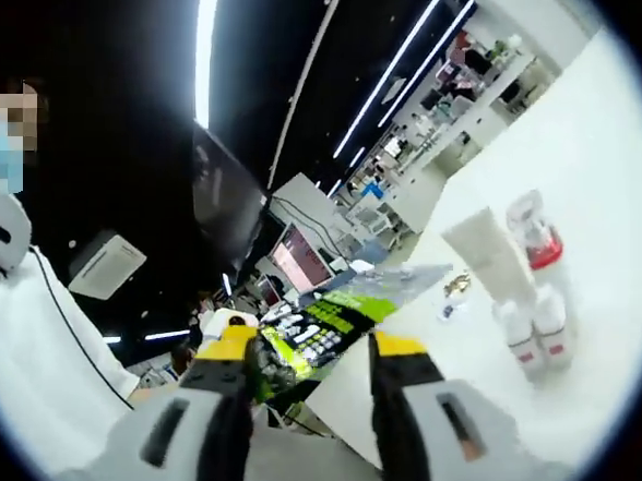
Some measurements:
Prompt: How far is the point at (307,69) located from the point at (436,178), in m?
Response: 2.12

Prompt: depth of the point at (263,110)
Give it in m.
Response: 2.61

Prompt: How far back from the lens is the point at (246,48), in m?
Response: 1.59

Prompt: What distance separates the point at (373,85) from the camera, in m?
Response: 3.88

